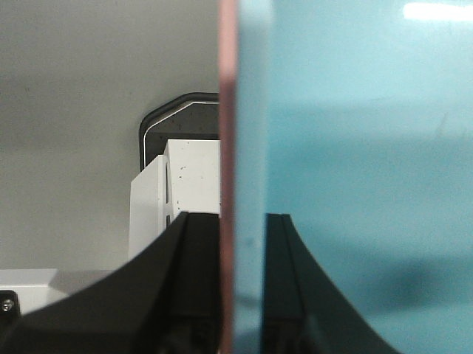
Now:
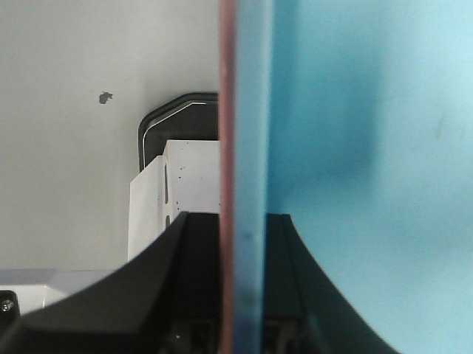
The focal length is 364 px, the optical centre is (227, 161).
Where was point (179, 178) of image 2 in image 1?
[180, 177]
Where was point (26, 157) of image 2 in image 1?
[26, 157]
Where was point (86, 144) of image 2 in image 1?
[87, 144]
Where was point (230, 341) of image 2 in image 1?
moved
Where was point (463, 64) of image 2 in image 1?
out of view
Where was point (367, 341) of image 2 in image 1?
on the gripper
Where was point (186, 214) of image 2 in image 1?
on the gripper
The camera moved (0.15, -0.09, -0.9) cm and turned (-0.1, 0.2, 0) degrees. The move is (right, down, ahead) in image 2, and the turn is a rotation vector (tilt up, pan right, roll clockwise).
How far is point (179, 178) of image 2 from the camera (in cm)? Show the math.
Match in image 1: (180, 177)
Lens distortion: small
Corrected for the turn = (180, 177) rotated by (0.1, -0.2, 0) degrees = (179, 176)
Shift in y = 176 - 178 = -2 px, too small to triangulate
Depth ≈ 88.5 cm
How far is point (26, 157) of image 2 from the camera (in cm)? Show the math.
Match in image 1: (26, 157)
Lens distortion: small
Corrected for the turn = (26, 157) rotated by (0.1, -0.2, 0) degrees = (24, 156)
Shift in x = 24 - 26 = -2 px, too small to triangulate
Depth ≈ 97.8 cm
